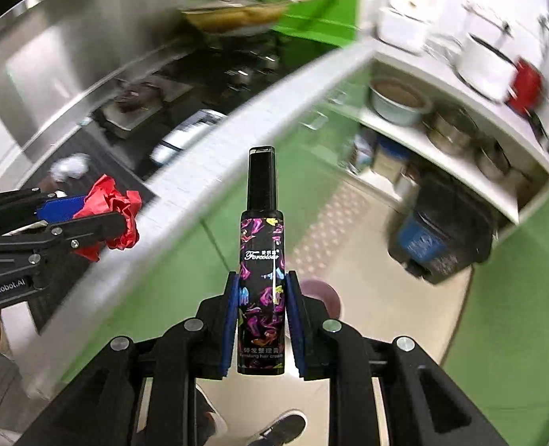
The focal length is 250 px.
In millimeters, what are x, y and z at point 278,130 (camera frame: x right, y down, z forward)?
(7, -160, 403)

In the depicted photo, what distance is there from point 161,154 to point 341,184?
1111mm

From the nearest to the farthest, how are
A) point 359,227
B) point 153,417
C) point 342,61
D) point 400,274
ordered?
point 153,417 → point 342,61 → point 400,274 → point 359,227

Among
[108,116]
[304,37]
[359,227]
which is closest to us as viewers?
[108,116]

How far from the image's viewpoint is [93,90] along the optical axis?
471 millimetres

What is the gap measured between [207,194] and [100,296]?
207mm

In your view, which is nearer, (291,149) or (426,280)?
(291,149)

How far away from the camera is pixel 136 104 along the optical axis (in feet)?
1.40

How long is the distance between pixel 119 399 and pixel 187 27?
0.93m

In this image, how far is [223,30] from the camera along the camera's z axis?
1.625 feet

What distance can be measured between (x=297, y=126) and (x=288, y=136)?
2.7 centimetres

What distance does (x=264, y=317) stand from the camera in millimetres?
104

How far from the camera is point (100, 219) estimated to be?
11.9cm

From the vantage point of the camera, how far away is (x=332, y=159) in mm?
879

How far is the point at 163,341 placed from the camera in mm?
67

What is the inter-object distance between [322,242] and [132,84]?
3.260 ft

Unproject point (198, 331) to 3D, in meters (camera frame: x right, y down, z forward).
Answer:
(-0.025, 0.037, 0.074)

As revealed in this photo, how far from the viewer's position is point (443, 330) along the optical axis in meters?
0.88

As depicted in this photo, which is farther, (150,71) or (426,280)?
(426,280)

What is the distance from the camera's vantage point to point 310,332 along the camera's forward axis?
0.07 m

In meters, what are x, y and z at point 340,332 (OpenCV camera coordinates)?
(0.022, 0.036, 0.072)

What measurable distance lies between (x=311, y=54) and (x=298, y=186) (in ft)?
1.30

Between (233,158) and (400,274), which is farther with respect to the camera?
(400,274)
